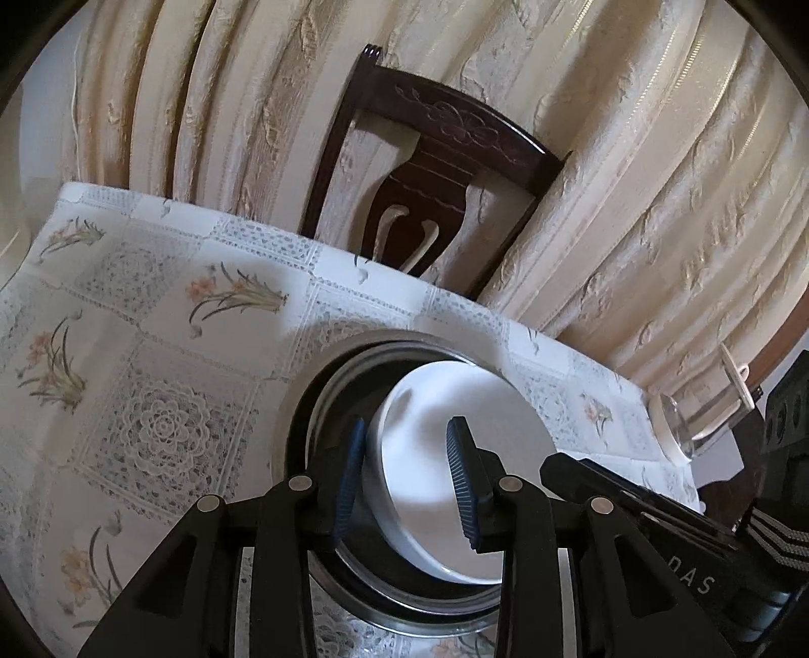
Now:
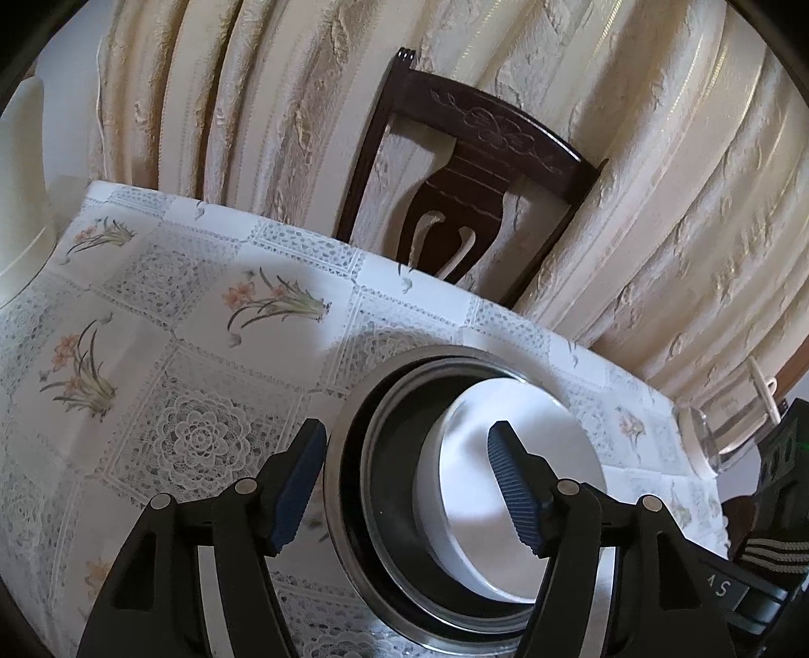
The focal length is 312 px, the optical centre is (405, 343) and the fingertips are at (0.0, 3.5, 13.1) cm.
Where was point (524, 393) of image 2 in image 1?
[470, 376]
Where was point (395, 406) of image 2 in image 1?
[340, 390]
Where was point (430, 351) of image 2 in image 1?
[377, 335]
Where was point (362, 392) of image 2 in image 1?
[307, 374]
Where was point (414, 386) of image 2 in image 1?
[360, 370]
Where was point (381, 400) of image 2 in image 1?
[326, 384]
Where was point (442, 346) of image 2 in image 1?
[390, 331]
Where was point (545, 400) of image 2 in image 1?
[493, 383]
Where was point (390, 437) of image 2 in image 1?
[337, 420]
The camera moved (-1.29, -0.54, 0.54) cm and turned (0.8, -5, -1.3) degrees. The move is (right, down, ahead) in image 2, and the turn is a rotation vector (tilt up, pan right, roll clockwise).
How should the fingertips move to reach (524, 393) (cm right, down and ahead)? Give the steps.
Match in image 1: (470, 376)
Lens distortion: too large to triangulate
Estimated depth ≈ 15.2 cm
Right of the camera ≈ 6.2 cm
Down from the camera ≈ 2.6 cm
Offset = (right, down, depth) − fingertips = (6.2, 2.6, 15.2) − (0.0, 3.5, 13.1) = (6.2, -0.9, 2.1) cm
If I closed now, would that point be between the fingertips? no
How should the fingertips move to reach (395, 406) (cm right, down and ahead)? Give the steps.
Match in image 1: (340, 390)
Lens distortion: small
With the camera's turn undone = (340, 390) rotated by (-0.8, 5, 1.3) degrees = (367, 393)
Parallax in x = 367 − 395 = -28 px
Pixels from centre = 367 − 405 = -38 px
Depth = (focal length × move right − pixels from centre × move ahead) ÷ parallax = (312 × (-1.29) − (-38) × 0.54) ÷ (-28) = (-402.48 − (-20.52)) ÷ (-28) = -381.96 ÷ (-28) = 13.6 cm
Right of the camera = (x − centre x) × depth ÷ focal length = (395 − 405) × 13.6 ÷ 312 = -0.4 cm
Down from the camera = (y − centre y) × depth ÷ focal length = (406 − 343) × 13.6 ÷ 312 = 2.7 cm
Offset = (right, down, depth) − fingertips = (-0.4, 2.7, 13.6) − (0.0, 3.5, 13.1) = (-0.4, -0.8, 0.5) cm
If I closed now, would that point be between the fingertips? maybe
